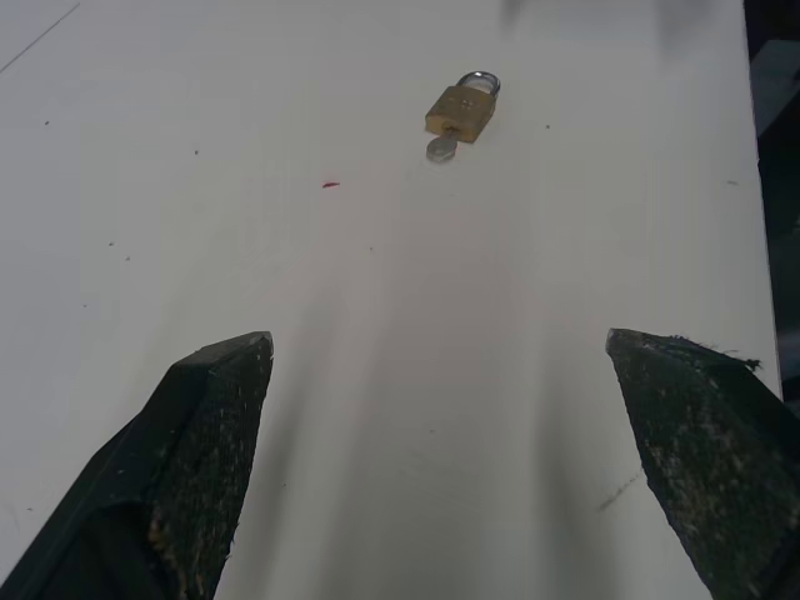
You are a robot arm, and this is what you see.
The breadth of the small brass padlock is about 2.4 centimetres.
The camera is separated from the small brass padlock by 20.8 centimetres.
